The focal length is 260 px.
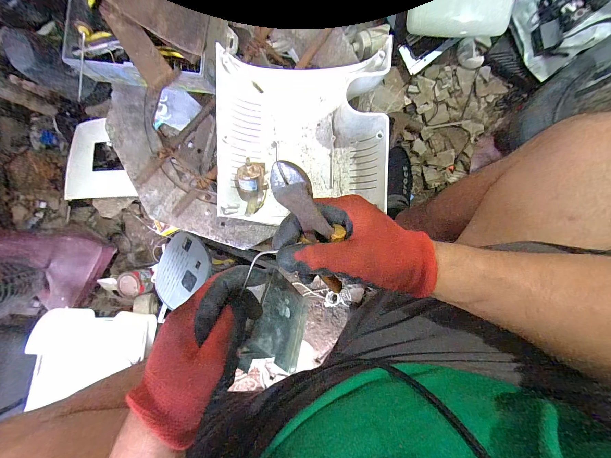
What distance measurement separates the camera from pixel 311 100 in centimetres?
38.0

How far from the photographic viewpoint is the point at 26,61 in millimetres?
653

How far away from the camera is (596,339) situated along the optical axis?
191mm

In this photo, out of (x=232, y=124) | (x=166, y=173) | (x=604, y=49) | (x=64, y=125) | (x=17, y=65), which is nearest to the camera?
(x=232, y=124)

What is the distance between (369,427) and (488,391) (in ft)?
0.372

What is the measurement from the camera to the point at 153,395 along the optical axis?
19.3cm

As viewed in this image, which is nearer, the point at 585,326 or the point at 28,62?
the point at 585,326

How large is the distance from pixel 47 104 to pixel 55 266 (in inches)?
19.82

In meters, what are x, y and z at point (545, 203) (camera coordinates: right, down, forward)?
(0.239, -0.026, 0.259)

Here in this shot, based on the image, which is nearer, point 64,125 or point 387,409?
point 387,409

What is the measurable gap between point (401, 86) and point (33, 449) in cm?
91.1

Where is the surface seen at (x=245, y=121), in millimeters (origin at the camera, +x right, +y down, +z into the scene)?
(-84, -148, 359)

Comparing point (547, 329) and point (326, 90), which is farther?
point (326, 90)

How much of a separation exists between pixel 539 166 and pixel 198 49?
41.8cm

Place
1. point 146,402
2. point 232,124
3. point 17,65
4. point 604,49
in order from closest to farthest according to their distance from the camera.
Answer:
point 146,402 → point 232,124 → point 604,49 → point 17,65

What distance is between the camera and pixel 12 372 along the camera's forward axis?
0.776m

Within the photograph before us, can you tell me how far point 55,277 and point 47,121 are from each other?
20.21 inches

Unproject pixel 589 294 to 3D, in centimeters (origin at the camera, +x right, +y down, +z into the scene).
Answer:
(21.6, 5.0, 19.8)

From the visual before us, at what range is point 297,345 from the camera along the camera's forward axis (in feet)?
1.103

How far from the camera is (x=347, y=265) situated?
0.723 feet

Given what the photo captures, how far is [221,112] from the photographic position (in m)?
0.326

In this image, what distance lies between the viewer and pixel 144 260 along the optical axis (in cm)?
78.4

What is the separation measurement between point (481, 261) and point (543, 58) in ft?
2.309
